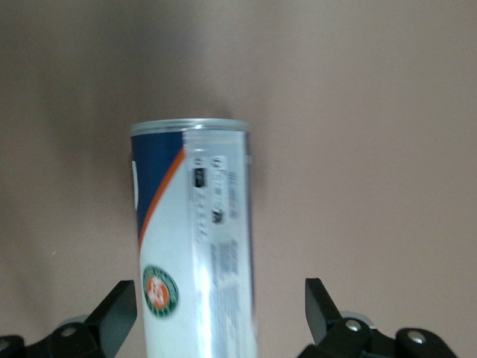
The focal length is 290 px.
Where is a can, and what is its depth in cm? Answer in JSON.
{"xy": [191, 162], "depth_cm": 14.1}
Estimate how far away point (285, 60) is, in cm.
23.2
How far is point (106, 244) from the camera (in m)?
0.214
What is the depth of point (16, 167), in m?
0.199
